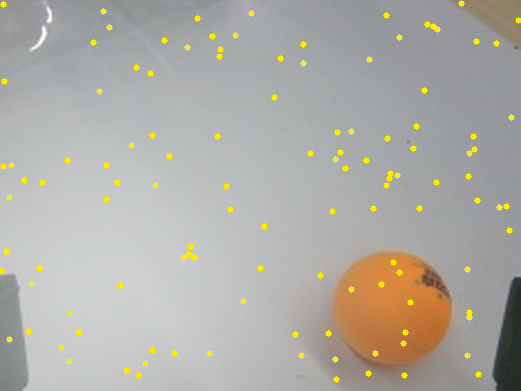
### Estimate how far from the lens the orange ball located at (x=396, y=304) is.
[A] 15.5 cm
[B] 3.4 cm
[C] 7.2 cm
[A]

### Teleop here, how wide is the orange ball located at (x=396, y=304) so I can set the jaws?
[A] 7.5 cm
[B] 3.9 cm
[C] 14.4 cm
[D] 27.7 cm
[B]

